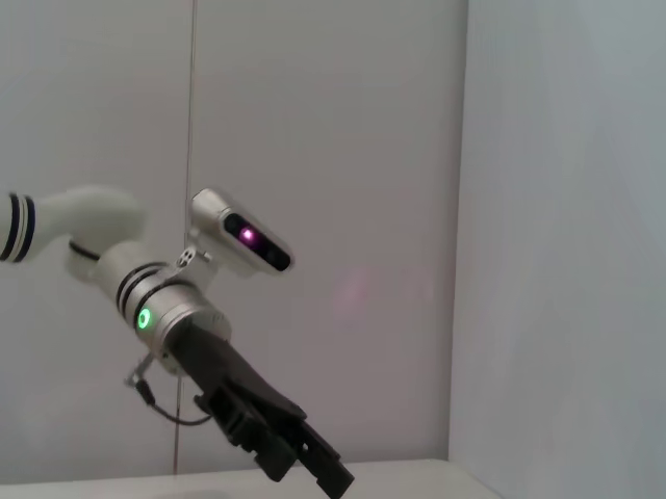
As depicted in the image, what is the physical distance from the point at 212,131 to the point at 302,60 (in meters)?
0.145

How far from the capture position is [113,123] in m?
0.737

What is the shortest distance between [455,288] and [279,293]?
0.804 feet

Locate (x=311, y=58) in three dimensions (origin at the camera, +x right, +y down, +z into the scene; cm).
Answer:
(-3.6, -24.4, 79.9)

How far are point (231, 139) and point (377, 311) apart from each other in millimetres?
293

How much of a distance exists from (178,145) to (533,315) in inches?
18.00

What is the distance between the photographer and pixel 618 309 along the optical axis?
58.5 cm

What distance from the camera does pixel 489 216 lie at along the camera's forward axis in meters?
0.789

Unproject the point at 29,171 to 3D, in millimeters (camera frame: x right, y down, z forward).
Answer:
(-350, -91, 717)

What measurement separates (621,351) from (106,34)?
2.103ft

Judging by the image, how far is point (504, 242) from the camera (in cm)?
75.8

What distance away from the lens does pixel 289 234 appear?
2.642 feet

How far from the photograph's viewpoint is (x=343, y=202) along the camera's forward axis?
0.824 metres

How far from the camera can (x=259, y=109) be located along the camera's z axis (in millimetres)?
784

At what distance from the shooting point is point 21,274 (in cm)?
72.4

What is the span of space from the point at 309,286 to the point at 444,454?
305 millimetres

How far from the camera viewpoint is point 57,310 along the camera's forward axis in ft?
2.419

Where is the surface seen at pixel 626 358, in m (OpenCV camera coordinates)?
(0.258, 0.096, 0.573)
